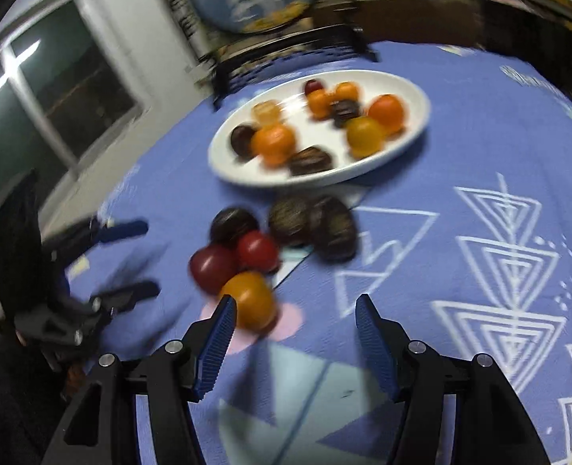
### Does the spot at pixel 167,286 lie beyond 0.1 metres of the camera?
yep

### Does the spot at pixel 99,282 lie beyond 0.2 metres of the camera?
yep

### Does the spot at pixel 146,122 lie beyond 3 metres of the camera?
nope

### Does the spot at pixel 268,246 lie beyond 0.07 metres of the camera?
yep

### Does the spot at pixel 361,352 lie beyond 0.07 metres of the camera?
yep

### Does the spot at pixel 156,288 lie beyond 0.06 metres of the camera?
yep

